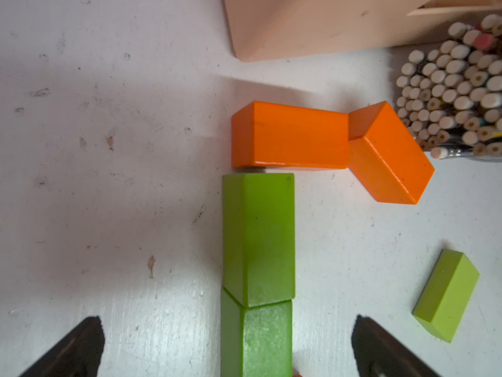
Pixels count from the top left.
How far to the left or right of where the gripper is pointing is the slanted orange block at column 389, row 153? Looks like 99 mm right.
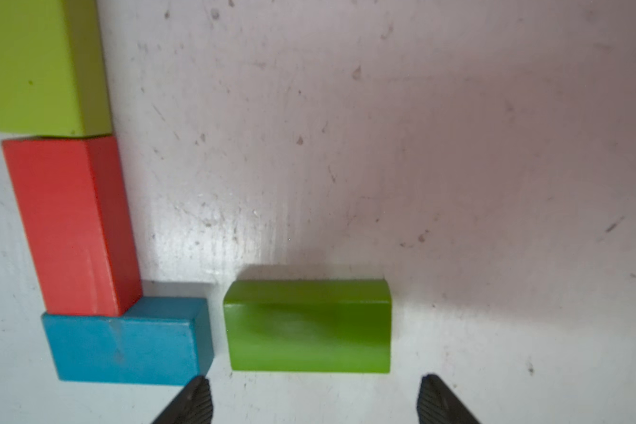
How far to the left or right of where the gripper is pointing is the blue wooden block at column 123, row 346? Looks like 77 mm left.
